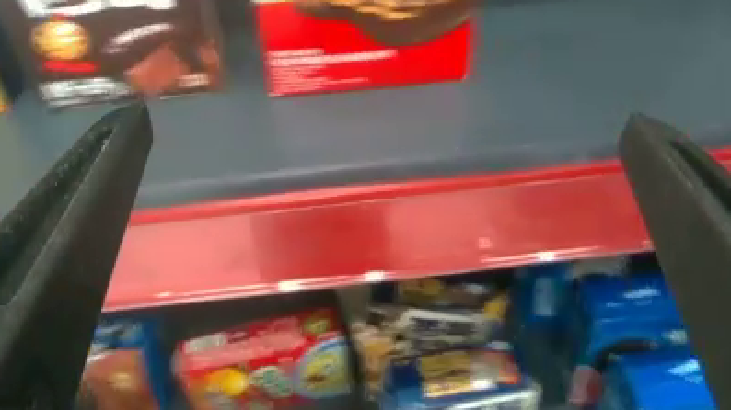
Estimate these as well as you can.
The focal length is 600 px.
- distance from camera to the spot at (604, 92): 11.3 inches
- distant one of the spot at (700, 168), the spot at (157, 96): The spot at (157, 96)
- the spot at (89, 48) or the spot at (623, 388) farther away: The spot at (623, 388)
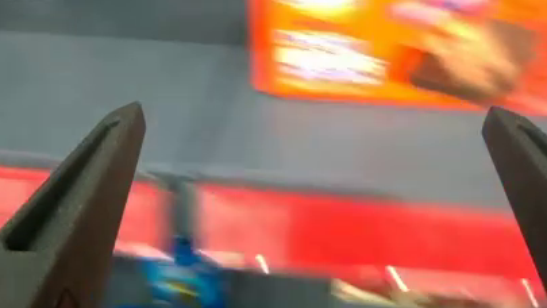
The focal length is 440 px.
- distance from camera to the spot at (312, 137): 10.3 inches
- distant one of the spot at (60, 233), the spot at (508, 276): The spot at (508, 276)
- the spot at (436, 112) or the spot at (57, 303) farther away: The spot at (436, 112)
